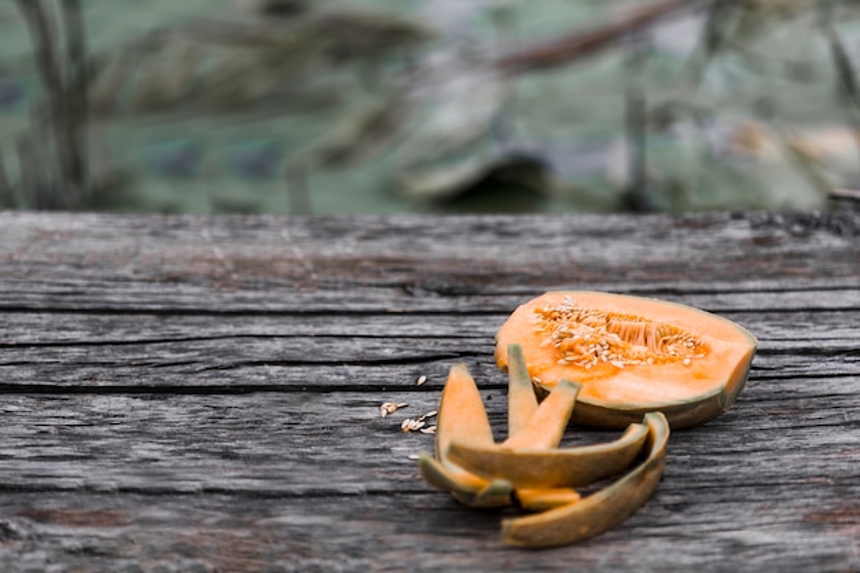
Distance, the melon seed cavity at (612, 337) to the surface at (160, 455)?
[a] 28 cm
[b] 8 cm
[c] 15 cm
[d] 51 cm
a
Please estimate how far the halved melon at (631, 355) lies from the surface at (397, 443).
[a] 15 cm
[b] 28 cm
a
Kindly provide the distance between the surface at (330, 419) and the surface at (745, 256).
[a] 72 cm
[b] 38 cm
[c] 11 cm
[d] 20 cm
b
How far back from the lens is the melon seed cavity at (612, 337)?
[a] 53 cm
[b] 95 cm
b
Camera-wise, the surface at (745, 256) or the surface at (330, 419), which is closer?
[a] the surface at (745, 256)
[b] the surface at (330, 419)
b
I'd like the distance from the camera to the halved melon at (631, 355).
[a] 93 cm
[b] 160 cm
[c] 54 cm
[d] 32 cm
a
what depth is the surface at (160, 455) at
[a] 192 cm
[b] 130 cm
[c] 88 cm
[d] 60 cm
c
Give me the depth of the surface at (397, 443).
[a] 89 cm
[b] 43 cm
a
